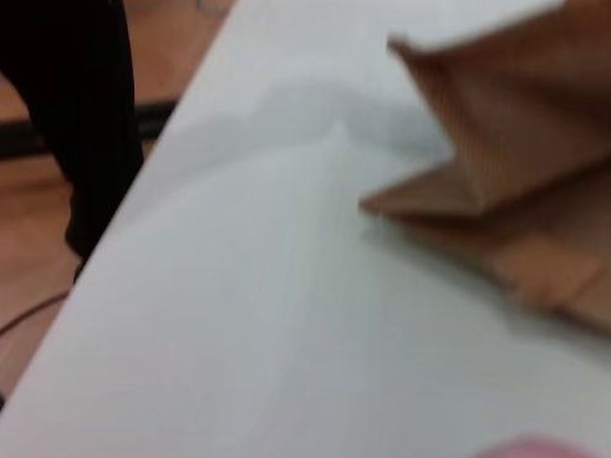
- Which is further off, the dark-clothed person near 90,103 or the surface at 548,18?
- the dark-clothed person near 90,103
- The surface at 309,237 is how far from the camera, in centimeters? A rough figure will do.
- 41 centimeters
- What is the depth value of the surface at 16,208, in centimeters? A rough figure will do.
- 169 centimeters
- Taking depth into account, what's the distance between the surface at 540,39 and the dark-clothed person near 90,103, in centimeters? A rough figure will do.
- 75 centimeters
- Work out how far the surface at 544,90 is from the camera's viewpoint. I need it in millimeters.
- 393 millimeters
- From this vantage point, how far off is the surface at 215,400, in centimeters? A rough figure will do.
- 32 centimeters
